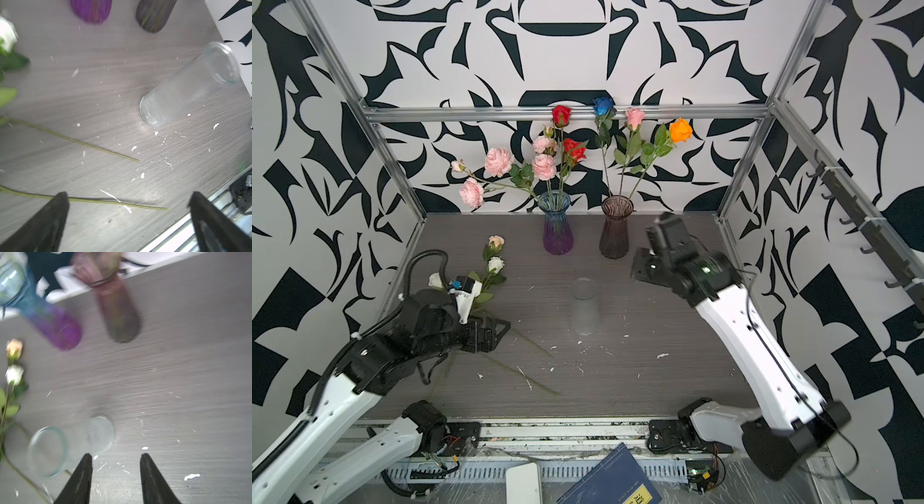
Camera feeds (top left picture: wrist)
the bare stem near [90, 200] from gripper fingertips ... 21 centimeters
